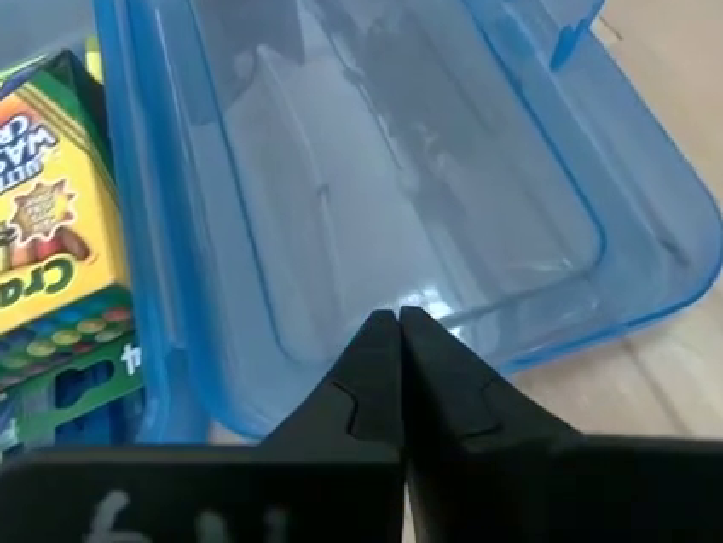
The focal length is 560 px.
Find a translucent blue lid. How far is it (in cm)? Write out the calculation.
Position in the image: (404, 151)
Endpoints: (146, 195), (620, 73)
Apparent size = √((620 - 146)² + (195 - 73)²) = 489 px
True size ≈ 15.6 cm
Distance from the camera = focal length × true size / apparent size = 560 × 15.6 / 489 = 17.9 cm
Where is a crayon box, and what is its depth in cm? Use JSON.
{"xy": [7, 284], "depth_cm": 15.1}
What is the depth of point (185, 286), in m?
0.17
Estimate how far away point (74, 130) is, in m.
0.17
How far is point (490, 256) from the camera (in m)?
0.17
